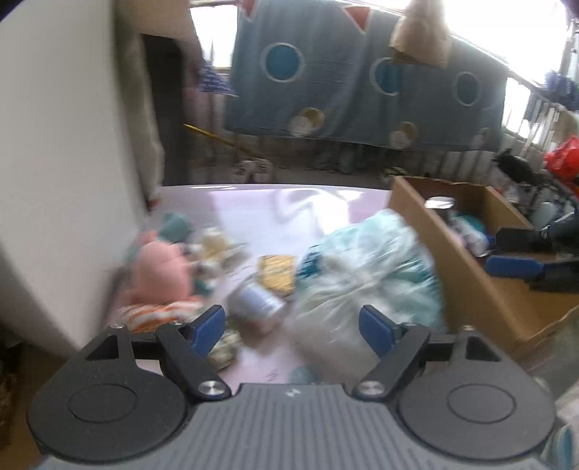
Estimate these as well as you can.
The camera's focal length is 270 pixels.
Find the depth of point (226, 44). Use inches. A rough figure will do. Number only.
45

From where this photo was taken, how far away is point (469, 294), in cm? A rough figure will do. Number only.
30

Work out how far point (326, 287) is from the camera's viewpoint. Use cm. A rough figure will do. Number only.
34

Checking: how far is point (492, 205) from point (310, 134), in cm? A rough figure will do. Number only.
114

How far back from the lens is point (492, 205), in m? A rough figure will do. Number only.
0.51

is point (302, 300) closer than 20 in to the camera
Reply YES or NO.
YES

